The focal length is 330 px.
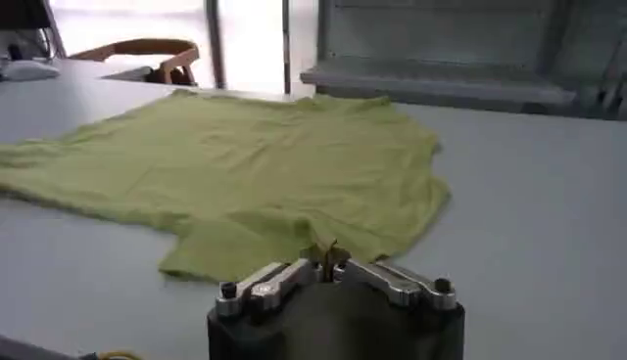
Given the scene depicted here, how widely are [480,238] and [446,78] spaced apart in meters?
1.011

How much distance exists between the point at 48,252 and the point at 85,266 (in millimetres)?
42

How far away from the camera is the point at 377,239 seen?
0.879 feet

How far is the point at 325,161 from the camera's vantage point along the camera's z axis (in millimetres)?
404

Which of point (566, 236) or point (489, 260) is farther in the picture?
point (566, 236)

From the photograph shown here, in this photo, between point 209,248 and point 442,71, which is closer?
point 209,248

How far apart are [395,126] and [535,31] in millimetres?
1157

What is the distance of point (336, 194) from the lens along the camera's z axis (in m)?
0.336

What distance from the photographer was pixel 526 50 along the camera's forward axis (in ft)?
4.244

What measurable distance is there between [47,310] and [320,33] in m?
1.494

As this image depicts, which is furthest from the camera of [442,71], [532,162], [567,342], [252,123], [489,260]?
[442,71]

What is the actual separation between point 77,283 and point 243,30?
1.832 m

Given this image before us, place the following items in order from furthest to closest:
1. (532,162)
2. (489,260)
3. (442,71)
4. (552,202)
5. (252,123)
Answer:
(442,71)
(252,123)
(532,162)
(552,202)
(489,260)

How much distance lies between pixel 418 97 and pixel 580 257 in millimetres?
1278

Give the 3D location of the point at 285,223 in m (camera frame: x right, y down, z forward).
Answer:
(-0.027, 0.031, 0.275)

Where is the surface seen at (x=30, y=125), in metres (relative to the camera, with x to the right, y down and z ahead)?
(-0.451, -0.095, 0.505)

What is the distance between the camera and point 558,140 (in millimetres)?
485

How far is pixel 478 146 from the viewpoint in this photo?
460 millimetres

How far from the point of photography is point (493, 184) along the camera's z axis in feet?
1.187

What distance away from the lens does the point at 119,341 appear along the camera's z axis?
0.189m

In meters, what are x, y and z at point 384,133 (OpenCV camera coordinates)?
(0.102, -0.080, 0.493)

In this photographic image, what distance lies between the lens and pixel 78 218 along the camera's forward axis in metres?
0.295

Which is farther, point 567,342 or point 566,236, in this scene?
point 566,236
